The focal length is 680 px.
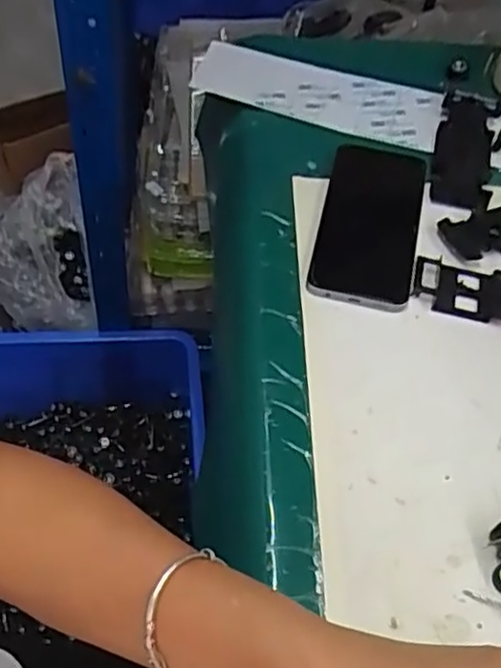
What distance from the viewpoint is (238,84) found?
719 millimetres

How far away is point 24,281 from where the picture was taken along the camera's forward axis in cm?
116.0

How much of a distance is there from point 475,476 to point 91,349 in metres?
0.713

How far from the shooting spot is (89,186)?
848mm

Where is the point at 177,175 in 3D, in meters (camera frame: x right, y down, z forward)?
(-0.094, -0.181, 0.870)

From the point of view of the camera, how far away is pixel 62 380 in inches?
42.30

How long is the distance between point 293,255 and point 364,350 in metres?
0.099

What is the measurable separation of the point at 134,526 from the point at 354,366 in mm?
208

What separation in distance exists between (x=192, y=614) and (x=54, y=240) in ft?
3.602

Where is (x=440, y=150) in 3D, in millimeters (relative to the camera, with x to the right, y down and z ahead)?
(155, -143, 618)

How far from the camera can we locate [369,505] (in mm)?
411

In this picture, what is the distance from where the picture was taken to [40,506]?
31.2cm

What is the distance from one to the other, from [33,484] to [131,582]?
71 millimetres

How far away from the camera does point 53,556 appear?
0.298m

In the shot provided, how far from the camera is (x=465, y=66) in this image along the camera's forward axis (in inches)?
27.12

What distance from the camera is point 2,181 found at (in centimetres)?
153.8

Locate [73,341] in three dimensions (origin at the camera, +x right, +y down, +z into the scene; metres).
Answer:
(-0.269, 0.021, 1.010)

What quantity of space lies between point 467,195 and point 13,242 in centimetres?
88.2
